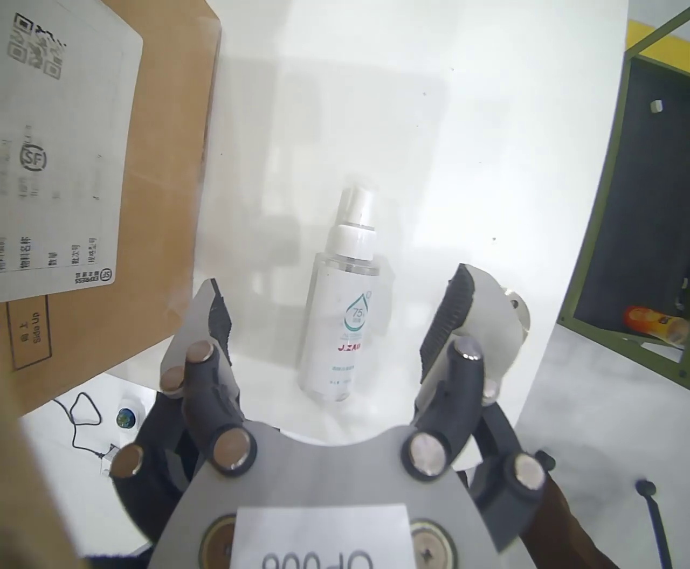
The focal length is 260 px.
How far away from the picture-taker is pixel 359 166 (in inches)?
7.07

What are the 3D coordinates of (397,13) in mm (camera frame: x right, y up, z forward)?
(39, 173, 160)

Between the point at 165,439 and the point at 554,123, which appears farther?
the point at 554,123

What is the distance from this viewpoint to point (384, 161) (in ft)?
0.579

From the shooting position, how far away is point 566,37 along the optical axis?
148mm

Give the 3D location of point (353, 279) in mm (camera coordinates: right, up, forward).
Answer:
(8, -3, 155)

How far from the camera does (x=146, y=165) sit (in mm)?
146

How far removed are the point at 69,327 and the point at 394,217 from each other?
0.193 m

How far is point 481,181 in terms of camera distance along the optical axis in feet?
0.558

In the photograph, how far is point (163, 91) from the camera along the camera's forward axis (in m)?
0.146

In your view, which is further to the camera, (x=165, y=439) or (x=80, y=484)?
(x=80, y=484)

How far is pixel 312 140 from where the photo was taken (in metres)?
0.181

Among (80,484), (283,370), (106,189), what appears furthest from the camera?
(80,484)

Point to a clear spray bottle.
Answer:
[346, 334]

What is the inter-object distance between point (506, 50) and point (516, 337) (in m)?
0.190

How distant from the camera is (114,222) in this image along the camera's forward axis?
0.438ft

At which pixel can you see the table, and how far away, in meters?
[378, 108], 0.172 meters

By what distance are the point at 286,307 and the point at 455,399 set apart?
15.5 cm

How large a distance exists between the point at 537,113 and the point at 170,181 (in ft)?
0.803
